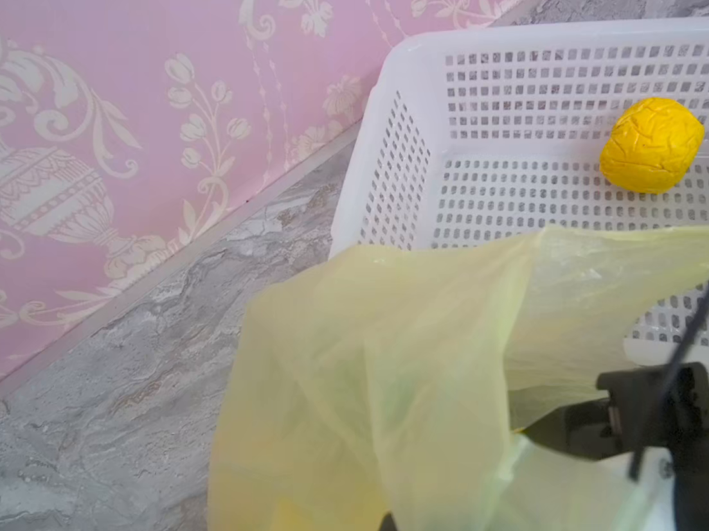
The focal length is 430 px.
Input: Suppose two copies of the bumpy yellow ball slid sideways at the same speed in opposite directions. Which way, left or right, is the one that exits the photo last going?
Output: left
Input: Suppose two grippers wait at opposite side edges of the image. Which one, right or left, has the shorter reach to the bumpy yellow ball?
Output: right
Input: If the camera were level and pointing due north, would the white perforated basket located at column 495, row 106 be toward the west or east?
Output: east
Input: If only the right half of the picture were blacked out, would the white perforated basket located at column 495, row 106 be mostly blacked out too?
Output: yes
